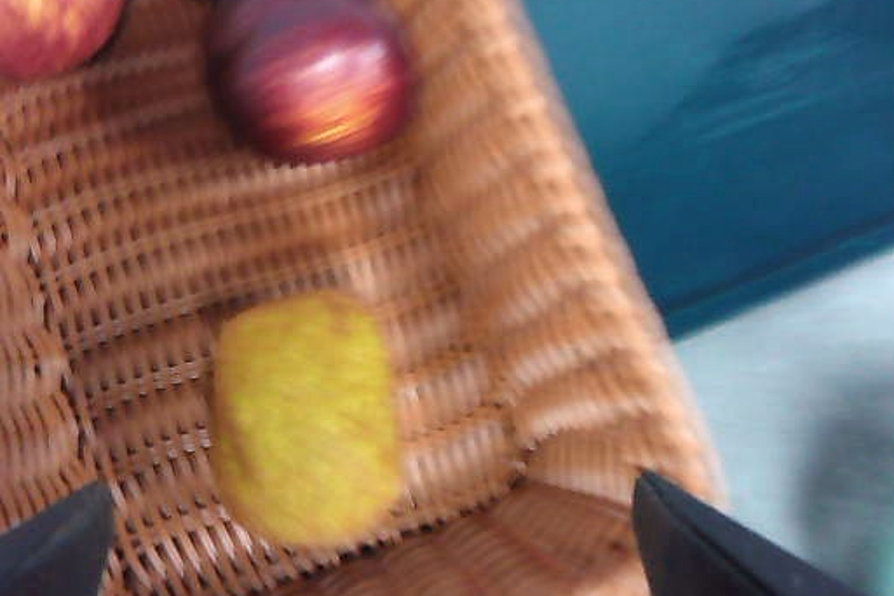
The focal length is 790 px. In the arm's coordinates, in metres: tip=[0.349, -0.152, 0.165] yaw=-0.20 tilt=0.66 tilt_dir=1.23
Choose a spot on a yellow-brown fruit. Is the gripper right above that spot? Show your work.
Yellow-brown fruit: pixel (307, 417)
Where the gripper would land: (345, 520)
Error right in the image ≈ -0.011 m
Error up in the image ≈ 0.025 m
Image right, in the arm's axes = (cos(yaw), sin(yaw)) = (cos(-0.20), sin(-0.20)) = (0.980, -0.199)
Image up, in the arm's axes = (-sin(yaw), cos(yaw)) = (0.199, 0.980)
Move = error right × image right + error up × image up = -0.011 × (0.980, -0.199) + 0.025 × (0.199, 0.980) = (-0.006, 0.027) m
Target = tip + move = (0.349, -0.152) + (-0.006, 0.027) = (0.343, -0.125) m
Distance to move = √((-0.006)² + 0.027²) = 0.028 m
Lined up (within 0.02 m)? 0.028 ≥ 0.02, so no
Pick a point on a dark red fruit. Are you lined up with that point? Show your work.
Dark red fruit: pixel (311, 74)
Where the gripper would land: (345, 520)
Error right in the image ≈ -0.012 m
Error up in the image ≈ 0.123 m
Image right, in the arm's axes = (cos(yaw), sin(yaw)) = (cos(-0.20), sin(-0.20)) = (0.980, -0.199)
Image up, in the arm's axes = (-sin(yaw), cos(yaw)) = (0.199, 0.980)
Move = error right × image right + error up × image up = -0.012 × (0.980, -0.199) + 0.123 × (0.199, 0.980) = (0.013, 0.123) m
Target = tip + move = (0.349, -0.152) + (0.013, 0.123) = (0.362, -0.029) m
Distance to move = √(0.013² + 0.123²) = 0.124 m
Lined up (within 0.02 m)? 0.124 ≥ 0.02, so no
